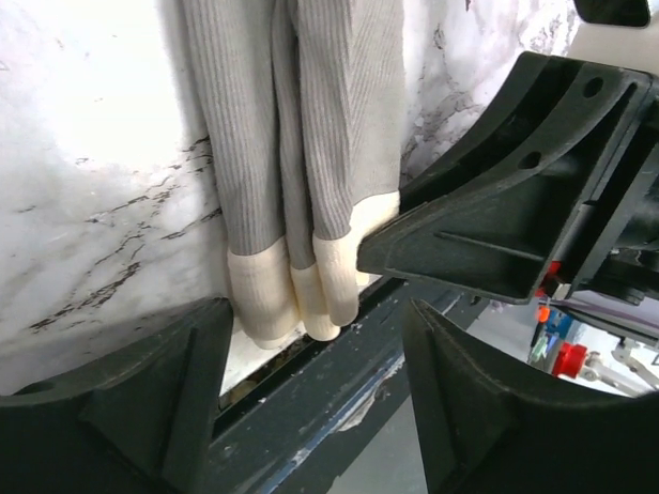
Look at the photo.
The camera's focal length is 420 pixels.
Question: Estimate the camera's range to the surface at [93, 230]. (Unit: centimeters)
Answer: 10.9

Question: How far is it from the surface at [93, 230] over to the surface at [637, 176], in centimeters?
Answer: 18.7

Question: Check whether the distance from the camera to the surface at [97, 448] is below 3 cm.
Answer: no

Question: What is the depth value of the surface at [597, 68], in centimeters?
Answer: 15.4

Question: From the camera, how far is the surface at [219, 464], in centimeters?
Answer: 18.4

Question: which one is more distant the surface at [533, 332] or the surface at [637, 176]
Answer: surface at [533, 332]

